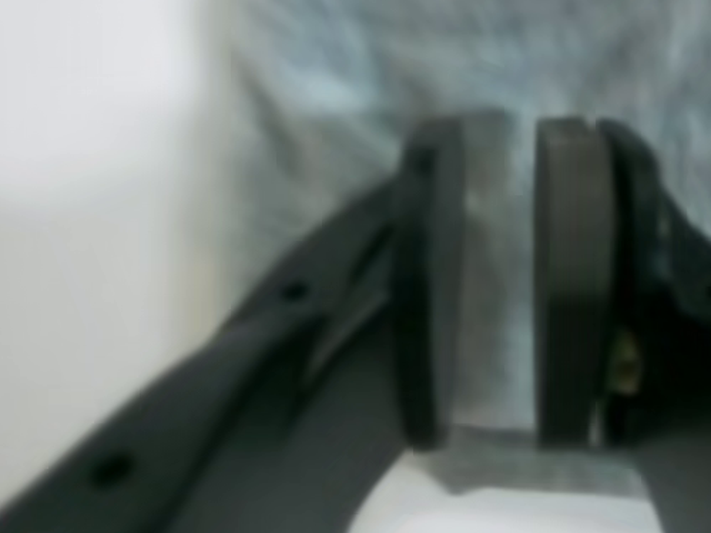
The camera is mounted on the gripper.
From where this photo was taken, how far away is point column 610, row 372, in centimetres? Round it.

9cm

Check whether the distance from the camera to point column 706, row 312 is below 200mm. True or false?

True

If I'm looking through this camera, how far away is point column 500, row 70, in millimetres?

131mm

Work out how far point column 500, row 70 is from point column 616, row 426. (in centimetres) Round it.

7cm

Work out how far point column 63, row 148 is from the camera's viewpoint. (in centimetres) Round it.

15cm

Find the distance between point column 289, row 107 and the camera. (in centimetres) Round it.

15cm

